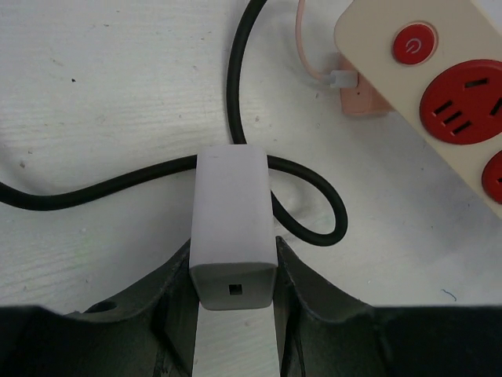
**Suppose a robot labels objects in order along a horizontal pass, and the red switch at pixel (416, 41) gets a later label than the white plug at pixel (232, 247). Did it start at the left or right?**
left

**Interpolating halfway from the white plug at pixel (232, 247) toward the red switch at pixel (416, 41), is the new point to the left or right of where you started?**
right

